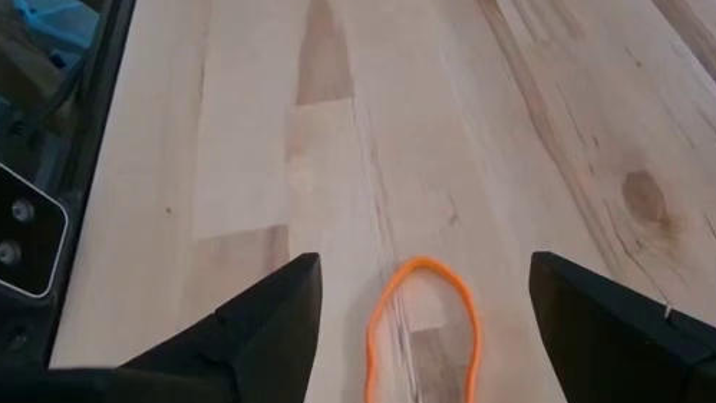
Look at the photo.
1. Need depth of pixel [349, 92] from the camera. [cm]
24.6 centimeters
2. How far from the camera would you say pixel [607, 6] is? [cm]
25.8 centimeters
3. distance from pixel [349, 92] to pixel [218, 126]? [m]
0.070 meters
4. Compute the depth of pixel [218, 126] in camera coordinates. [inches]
9.6 inches
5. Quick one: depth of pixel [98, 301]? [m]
0.200 meters
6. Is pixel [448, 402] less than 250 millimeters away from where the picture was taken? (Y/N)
Y
